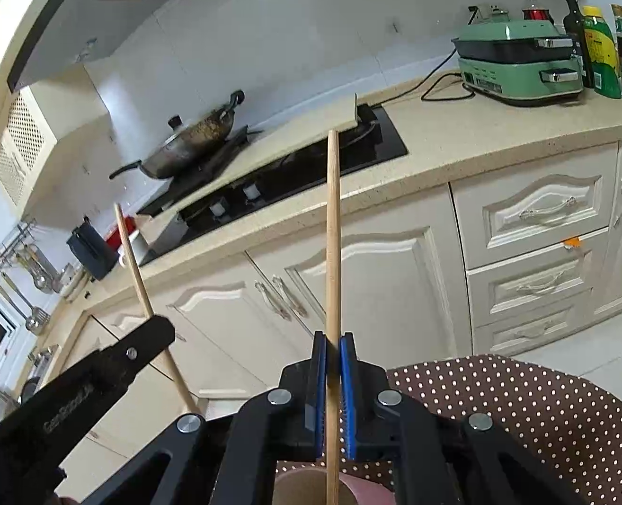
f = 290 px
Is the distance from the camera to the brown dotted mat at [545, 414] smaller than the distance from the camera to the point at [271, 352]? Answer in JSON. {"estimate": true}
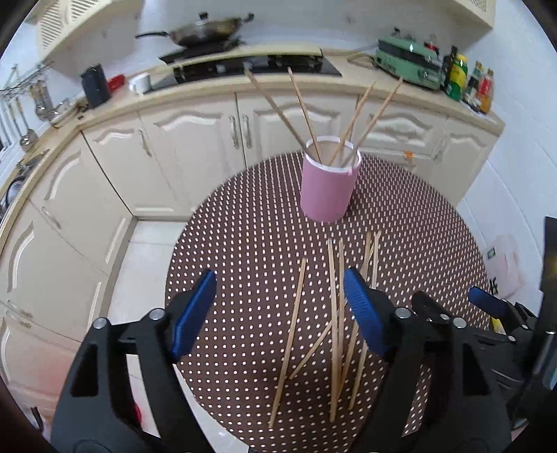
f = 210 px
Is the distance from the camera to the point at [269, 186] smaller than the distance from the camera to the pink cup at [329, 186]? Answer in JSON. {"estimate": false}
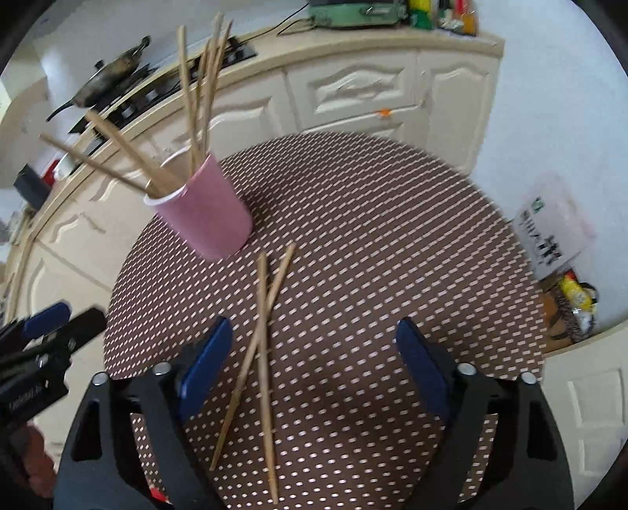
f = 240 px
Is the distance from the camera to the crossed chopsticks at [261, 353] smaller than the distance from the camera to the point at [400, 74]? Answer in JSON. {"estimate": true}
